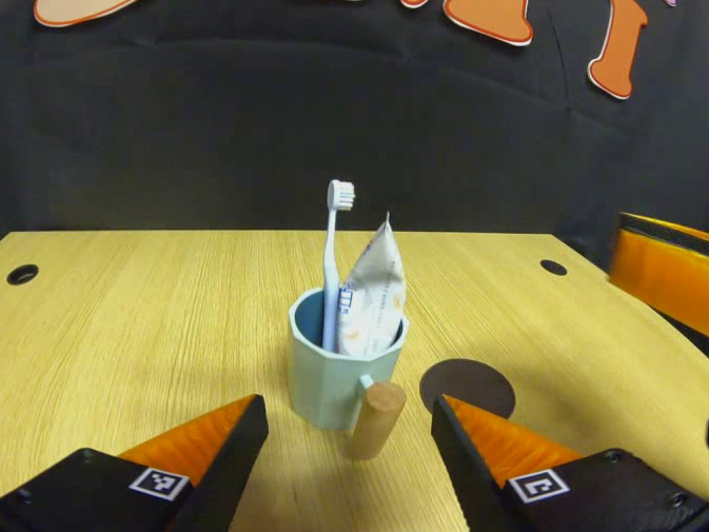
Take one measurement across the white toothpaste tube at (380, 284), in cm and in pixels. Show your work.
Real span ≈ 3.9 cm
Endpoints: (343, 283), (405, 286)
Span in pixels = √((405 - 343)² + (286 - 283)²) = 62 px
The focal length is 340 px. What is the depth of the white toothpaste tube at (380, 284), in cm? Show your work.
Distance = focal length · real span / span in pixels = 340 · 3.9 / 62 = 21.4 cm
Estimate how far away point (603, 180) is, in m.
0.63
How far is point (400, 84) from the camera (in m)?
0.42
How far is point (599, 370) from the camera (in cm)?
31.8
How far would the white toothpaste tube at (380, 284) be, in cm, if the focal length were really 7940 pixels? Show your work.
Distance = focal length · real span / span in pixels = 7940 · 3.9 / 62 = 499.5 cm
